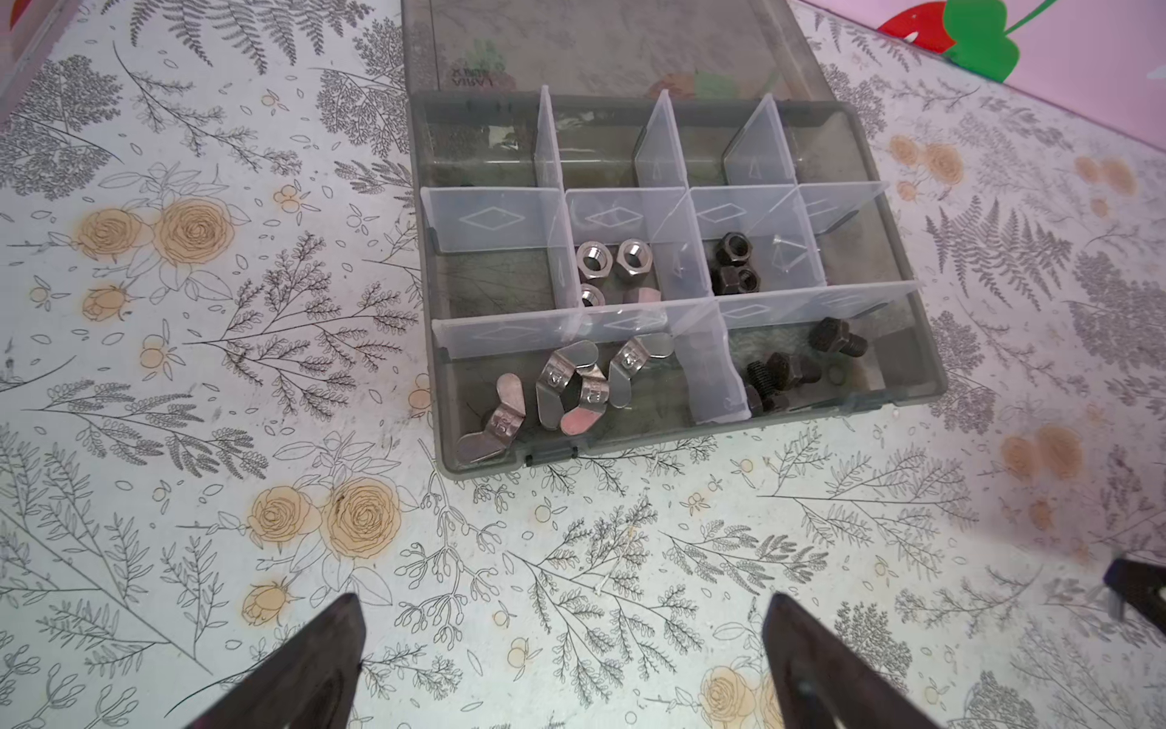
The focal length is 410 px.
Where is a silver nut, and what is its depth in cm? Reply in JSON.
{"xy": [633, 259], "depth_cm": 27.5}
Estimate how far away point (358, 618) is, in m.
0.085
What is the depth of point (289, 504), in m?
0.212
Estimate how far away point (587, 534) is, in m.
0.233
